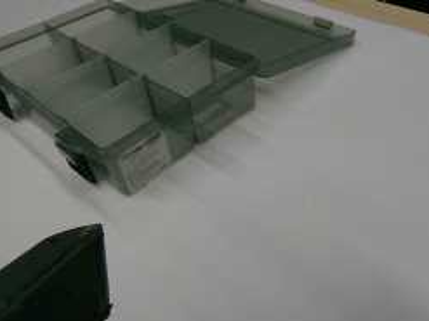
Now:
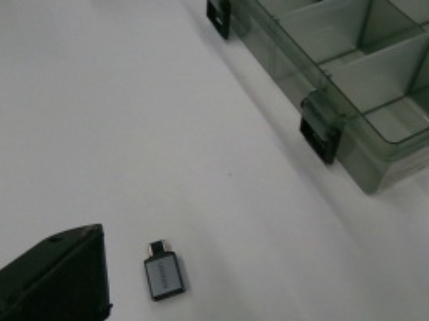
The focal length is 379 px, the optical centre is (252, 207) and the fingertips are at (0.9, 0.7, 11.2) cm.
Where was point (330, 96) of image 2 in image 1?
[68, 132]
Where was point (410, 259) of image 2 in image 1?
[160, 229]
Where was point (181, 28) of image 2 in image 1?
out of view
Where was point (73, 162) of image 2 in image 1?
out of view
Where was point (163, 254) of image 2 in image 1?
out of view
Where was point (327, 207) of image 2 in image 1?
[96, 213]
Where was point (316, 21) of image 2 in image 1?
[69, 87]
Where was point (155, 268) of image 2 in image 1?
out of view
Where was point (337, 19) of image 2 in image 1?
[88, 82]
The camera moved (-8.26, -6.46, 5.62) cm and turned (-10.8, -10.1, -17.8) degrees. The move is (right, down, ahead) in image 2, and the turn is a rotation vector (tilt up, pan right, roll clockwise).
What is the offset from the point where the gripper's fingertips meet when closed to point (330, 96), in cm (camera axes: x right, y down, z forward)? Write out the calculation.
In image 1: (68, 132)
Lens distortion: small
With the camera's turn undone = (68, 132) rotated by (10.8, 10.1, 17.8) degrees = (177, 18)
Disparity in x = 177 - 330 = -153 px
Pixels from centre = 177 - 252 = -75 px
Depth = (focal length · move right - pixels from centre · move ahead) / disparity = (379 · (-8.26) - (-75) · 5.62) / (-153) = (-3130.54 - (-421.5)) / (-153) = -2709.04 / (-153) = 17.7 cm
Right of the camera = (x - centre x) · depth / focal length = (330 - 252) · 17.7 / 379 = 3.6 cm
Down from the camera = (y - centre y) · depth / focal length = (96 - 207) · 17.7 / 379 = -5.2 cm
Offset = (right, down, depth) - fingertips = (3.6, -5.2, 17.7) - (0.9, 0.7, 11.2) = (2.7, -5.9, 6.5) cm
Between the fingers? no
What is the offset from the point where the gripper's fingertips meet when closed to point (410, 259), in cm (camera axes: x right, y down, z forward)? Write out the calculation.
In image 1: (160, 229)
Lens distortion: small
With the camera's turn undone = (160, 229) rotated by (10.8, 10.1, 17.8) degrees = (236, 140)
Disparity in x = 236 - 410 = -174 px
Pixels from centre = 236 - 252 = -16 px
Depth = (focal length · move right - pixels from centre · move ahead) / disparity = (379 · (-8.26) - (-16) · 5.62) / (-174) = (-3130.54 - (-89.92)) / (-174) = -3040.62 / (-174) = 17.5 cm
Right of the camera = (x - centre x) · depth / focal length = (410 - 252) · 17.5 / 379 = 7.3 cm
Down from the camera = (y - centre y) · depth / focal length = (259 - 207) · 17.5 / 379 = 2.4 cm
Offset = (right, down, depth) - fingertips = (7.3, 2.4, 17.5) - (0.9, 0.7, 11.2) = (6.4, 1.7, 6.3) cm
Between the fingers? no
